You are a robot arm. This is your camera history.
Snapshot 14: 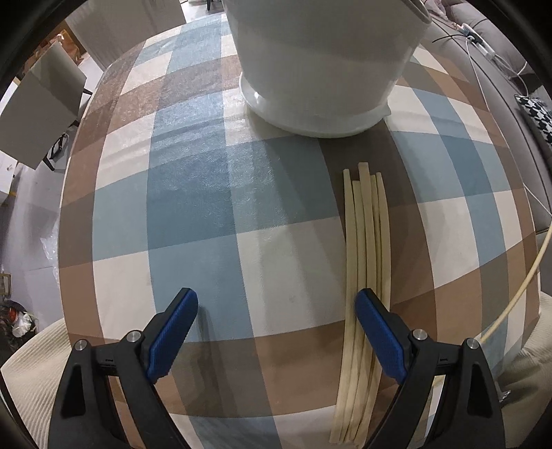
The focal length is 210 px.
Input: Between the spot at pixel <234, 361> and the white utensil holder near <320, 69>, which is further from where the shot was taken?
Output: the spot at pixel <234, 361>
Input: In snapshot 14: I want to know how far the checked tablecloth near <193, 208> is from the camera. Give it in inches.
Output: 5.0 inches
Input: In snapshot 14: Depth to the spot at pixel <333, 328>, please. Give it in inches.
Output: 4.5 inches
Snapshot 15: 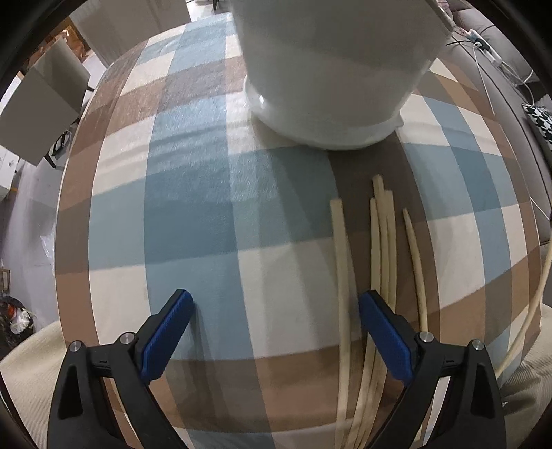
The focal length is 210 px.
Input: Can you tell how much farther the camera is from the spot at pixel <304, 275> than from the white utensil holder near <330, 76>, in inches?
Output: 1.9 inches
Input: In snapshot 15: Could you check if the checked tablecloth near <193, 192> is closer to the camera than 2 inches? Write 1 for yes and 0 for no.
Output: 0
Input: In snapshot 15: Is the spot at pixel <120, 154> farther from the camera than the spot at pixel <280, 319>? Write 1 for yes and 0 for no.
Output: 1
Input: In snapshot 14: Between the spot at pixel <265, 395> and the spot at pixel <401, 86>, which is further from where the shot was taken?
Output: the spot at pixel <401, 86>
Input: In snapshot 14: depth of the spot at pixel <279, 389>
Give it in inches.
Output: 4.3 inches
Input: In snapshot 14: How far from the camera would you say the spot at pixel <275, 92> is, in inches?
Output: 3.9 inches
